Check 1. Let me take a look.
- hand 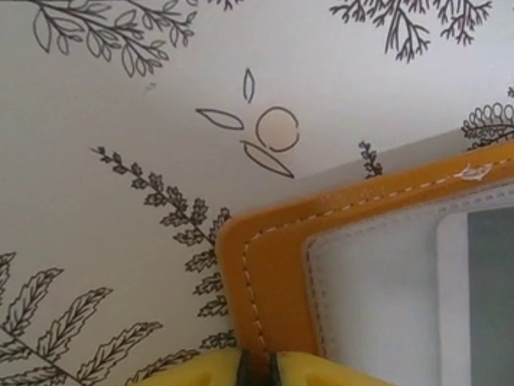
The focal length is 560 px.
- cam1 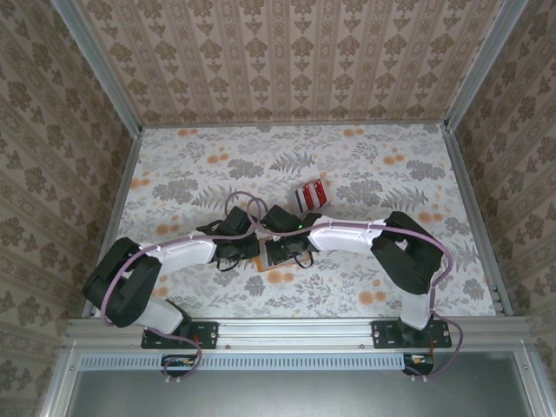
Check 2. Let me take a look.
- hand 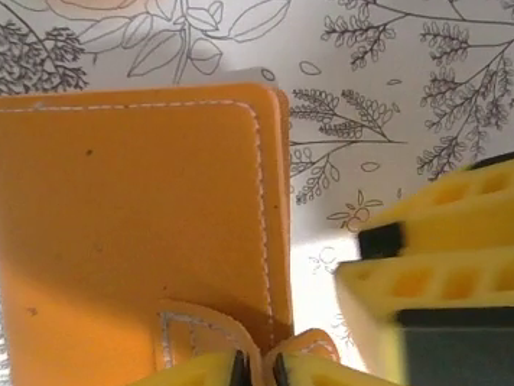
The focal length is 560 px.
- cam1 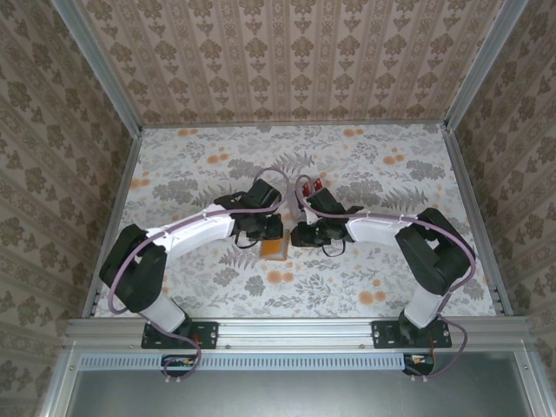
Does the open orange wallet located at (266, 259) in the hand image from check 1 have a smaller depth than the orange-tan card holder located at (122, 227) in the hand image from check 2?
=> yes
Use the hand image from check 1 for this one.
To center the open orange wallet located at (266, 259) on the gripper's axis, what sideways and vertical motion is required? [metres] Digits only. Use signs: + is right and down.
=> 0.001, -0.020
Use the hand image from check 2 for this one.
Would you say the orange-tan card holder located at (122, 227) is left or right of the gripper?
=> left
